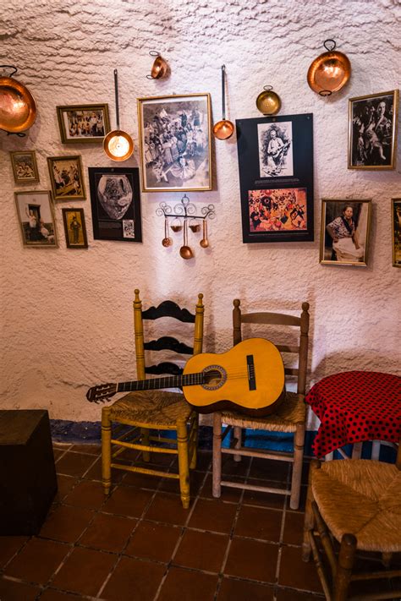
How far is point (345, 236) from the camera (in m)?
2.521
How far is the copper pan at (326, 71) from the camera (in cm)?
230.7
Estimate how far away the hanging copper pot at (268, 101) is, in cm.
244.7
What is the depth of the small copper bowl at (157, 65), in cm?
252.0
